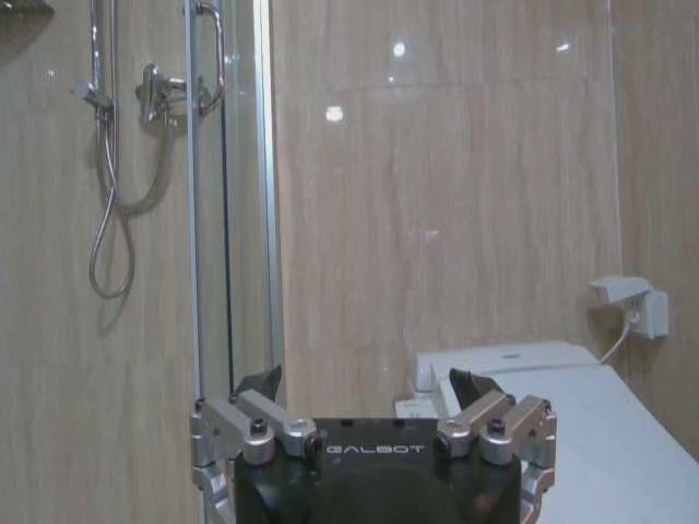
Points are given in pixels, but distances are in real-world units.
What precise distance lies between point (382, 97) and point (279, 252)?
1.554 ft

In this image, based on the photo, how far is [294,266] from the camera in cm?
104.7

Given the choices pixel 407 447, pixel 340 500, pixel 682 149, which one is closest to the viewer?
pixel 340 500

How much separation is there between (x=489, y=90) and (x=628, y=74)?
42.8 cm

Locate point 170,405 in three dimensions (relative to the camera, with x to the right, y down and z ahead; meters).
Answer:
(-0.513, 0.291, 0.998)

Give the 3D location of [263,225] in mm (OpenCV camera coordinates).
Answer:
(-251, -91, 1000)

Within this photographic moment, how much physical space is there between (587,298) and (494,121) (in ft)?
1.648

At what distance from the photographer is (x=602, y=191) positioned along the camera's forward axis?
110.6 cm

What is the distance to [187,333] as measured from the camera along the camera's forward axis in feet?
3.281

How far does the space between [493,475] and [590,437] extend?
608mm

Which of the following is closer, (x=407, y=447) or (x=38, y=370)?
(x=407, y=447)

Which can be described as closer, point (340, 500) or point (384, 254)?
point (340, 500)

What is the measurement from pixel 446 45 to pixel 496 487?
1.175 metres

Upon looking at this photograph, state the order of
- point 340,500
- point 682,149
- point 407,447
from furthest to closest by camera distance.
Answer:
point 682,149
point 407,447
point 340,500

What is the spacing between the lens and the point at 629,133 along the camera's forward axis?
3.590ft

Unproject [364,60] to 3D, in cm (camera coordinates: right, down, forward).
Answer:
(3.6, -47.7, 108.0)

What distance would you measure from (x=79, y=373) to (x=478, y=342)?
114.4 centimetres

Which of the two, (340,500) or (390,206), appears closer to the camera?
(340,500)

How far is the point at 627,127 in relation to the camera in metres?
1.102

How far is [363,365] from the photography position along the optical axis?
41.20 inches

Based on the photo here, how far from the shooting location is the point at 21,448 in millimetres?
956

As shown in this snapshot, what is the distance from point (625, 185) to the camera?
1114 millimetres

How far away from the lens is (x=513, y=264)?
3.557 ft
